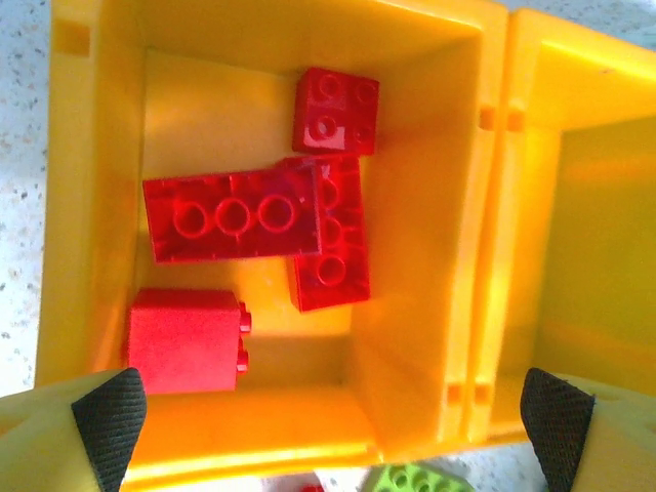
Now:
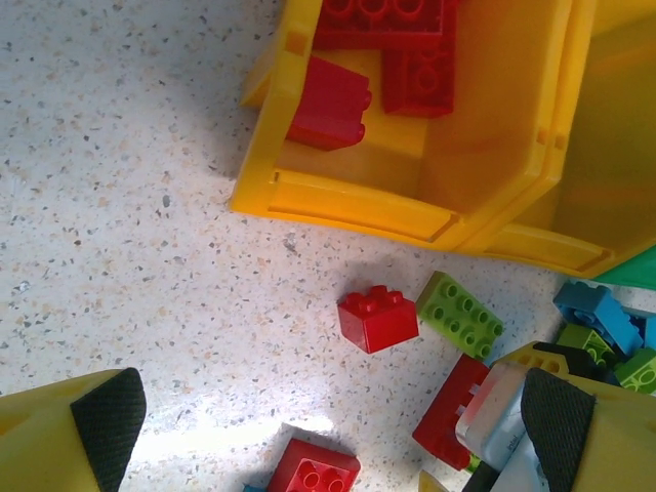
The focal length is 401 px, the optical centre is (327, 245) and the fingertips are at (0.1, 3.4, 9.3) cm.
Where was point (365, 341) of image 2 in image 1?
out of view
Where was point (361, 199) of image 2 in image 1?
[240, 467]
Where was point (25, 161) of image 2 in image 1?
out of view
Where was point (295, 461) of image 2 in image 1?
out of view
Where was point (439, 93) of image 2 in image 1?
[351, 281]
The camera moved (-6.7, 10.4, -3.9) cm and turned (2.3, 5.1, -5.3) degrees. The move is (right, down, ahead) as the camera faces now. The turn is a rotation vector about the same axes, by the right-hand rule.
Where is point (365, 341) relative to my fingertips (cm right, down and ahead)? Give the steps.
Match in image 1: out of view, so can't triangulate
Depth ≈ 20.2 cm
Right of the camera = (x - centre x) · depth / focal length = (365 - 327) · 20.2 / 401 = 1.9 cm
Down from the camera = (y - centre y) · depth / focal length = (341 - 245) · 20.2 / 401 = 4.8 cm
From the fingertips = (right, down, depth) - fingertips = (1.9, 4.8, 20.2) - (0.1, 3.4, 9.3) = (1.8, 1.4, 10.9) cm
Is that point where the fingertips would close? no
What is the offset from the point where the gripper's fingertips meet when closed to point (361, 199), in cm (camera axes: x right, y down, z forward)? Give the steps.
Match in image 1: (240, 467)
Lens distortion: small
Without the rotation = (240, 467) rotated by (-2.3, -5.1, 5.3) degrees = (177, 484)
Disparity in y = 484 - 199 = 285 px
Pixels from centre = 484 - 245 = 239 px
Depth = (focal length · move down - pixels from centre · move ahead) / disparity = (401 · 10.4 - 239 · (-3.9)) / 285 = (4170.4 - (-932.1)) / 285 = 5102.5 / 285 = 17.9 cm
Right of the camera = (x - centre x) · depth / focal length = (361 - 327) · 17.9 / 401 = 1.5 cm
Down from the camera = (y - centre y) · depth / focal length = (199 - 245) · 17.9 / 401 = -2.1 cm
From the fingertips = (right, down, depth) - fingertips = (1.5, -2.1, 17.9) - (0.1, 3.4, 9.3) = (1.4, -5.5, 8.6) cm
Is that point where the fingertips would close? no
